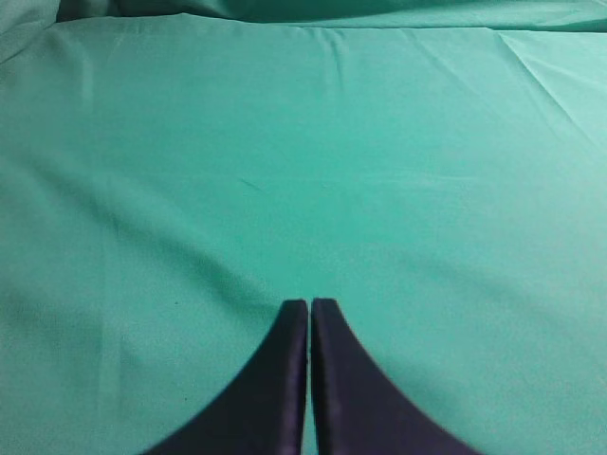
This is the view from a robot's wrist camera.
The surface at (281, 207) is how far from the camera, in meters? The camera is 0.320 m from the surface at (281, 207).
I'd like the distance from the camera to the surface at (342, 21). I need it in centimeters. Somewhere near 55.6 cm.
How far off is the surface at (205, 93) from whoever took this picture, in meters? 0.422 m from the camera.
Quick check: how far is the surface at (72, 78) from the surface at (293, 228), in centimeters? Approximately 26.9 cm.
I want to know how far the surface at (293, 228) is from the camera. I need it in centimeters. Depth: 30.6 cm.
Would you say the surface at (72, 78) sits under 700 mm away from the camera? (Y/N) Y
